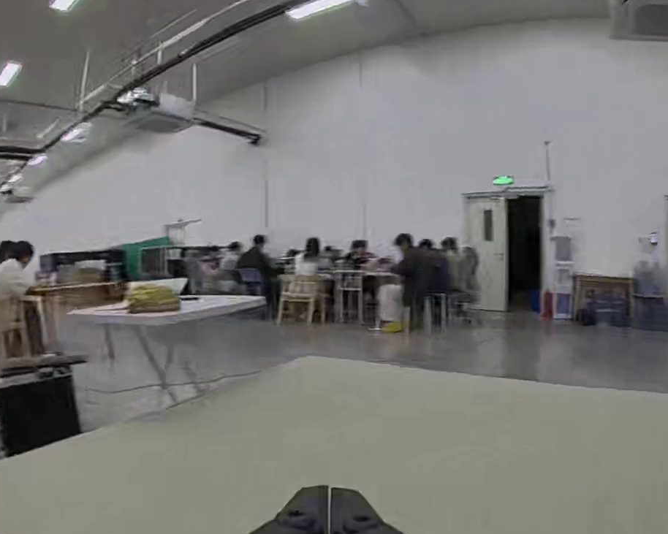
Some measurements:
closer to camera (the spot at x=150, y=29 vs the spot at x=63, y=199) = the spot at x=150, y=29
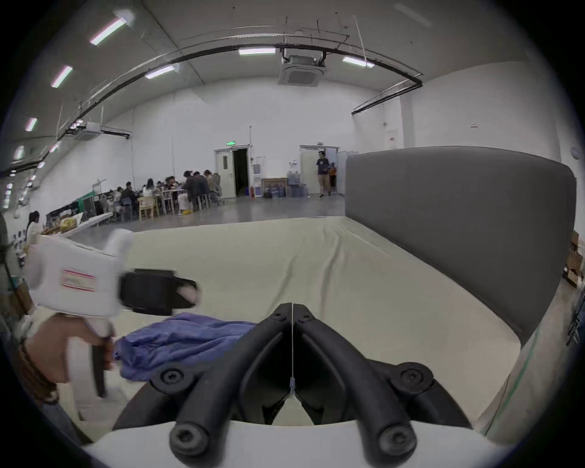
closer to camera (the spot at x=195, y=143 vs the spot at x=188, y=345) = the spot at x=188, y=345
